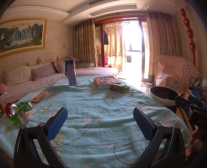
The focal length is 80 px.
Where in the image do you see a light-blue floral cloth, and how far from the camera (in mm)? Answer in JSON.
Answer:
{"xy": [103, 103], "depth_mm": 336}

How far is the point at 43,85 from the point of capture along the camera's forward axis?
124.0 centimetres

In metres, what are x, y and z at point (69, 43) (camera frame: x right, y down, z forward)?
(-1.156, -1.594, 2.589)

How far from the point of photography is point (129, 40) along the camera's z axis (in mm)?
3035

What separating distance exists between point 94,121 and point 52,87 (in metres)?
0.453

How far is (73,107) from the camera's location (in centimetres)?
31.4

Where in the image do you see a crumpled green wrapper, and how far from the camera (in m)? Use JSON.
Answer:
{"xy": [119, 88], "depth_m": 0.447}

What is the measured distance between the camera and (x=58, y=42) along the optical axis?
7.121ft

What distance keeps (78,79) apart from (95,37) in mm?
2230

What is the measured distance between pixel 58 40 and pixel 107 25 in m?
2.082

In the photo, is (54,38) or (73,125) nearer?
(73,125)

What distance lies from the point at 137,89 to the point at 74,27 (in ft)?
11.009

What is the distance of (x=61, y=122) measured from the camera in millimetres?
86

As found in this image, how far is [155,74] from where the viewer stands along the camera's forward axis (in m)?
1.498

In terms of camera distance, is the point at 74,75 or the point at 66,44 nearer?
the point at 74,75

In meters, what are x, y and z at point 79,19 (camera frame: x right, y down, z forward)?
(-0.713, -2.303, 2.038)

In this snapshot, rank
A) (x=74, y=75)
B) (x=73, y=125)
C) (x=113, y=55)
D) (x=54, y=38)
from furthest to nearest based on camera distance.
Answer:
(x=113, y=55)
(x=54, y=38)
(x=74, y=75)
(x=73, y=125)

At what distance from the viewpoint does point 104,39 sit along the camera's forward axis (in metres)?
2.981

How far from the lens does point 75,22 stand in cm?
219.1

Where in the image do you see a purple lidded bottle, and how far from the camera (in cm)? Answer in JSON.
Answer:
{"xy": [71, 73], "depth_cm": 52.8}
